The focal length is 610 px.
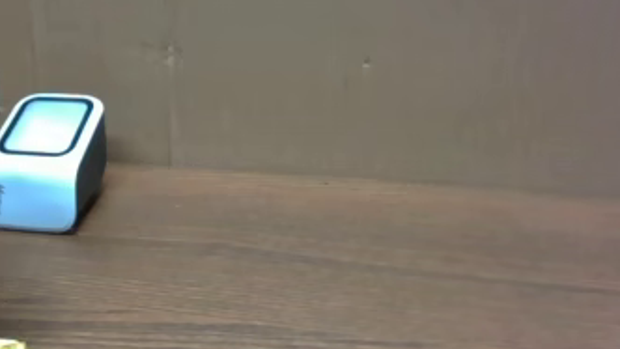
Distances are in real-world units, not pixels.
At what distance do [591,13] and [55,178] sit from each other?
1.575ft

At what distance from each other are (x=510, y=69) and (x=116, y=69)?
37.9 centimetres

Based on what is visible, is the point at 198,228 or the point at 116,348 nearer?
the point at 116,348

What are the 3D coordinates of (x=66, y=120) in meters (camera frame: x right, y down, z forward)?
(-0.220, -0.050, 0.521)

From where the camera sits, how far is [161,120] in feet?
2.063

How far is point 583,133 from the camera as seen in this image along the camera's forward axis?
0.619m

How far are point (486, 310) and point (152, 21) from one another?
39.7 centimetres

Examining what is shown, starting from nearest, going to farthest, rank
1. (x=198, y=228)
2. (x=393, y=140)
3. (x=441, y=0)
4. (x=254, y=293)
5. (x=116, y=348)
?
1. (x=116, y=348)
2. (x=254, y=293)
3. (x=198, y=228)
4. (x=441, y=0)
5. (x=393, y=140)

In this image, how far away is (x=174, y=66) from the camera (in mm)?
606

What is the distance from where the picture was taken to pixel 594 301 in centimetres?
46.8

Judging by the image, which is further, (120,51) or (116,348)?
(120,51)

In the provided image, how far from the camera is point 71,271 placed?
44.3 cm

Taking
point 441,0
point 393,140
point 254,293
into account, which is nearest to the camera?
point 254,293

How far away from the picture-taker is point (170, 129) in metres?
0.632

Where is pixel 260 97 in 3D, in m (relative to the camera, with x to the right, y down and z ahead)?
(-0.052, -0.077, 0.615)

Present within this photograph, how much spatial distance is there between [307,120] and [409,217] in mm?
141

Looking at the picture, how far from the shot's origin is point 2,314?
387mm

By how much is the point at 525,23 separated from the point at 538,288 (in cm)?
24.1

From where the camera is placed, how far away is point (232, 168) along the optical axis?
2.118 ft

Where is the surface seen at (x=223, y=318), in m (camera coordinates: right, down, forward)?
(-0.060, 0.098, 0.408)

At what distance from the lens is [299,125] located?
2.051 ft

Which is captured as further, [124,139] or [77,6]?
[124,139]

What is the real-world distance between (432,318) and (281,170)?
0.858 feet
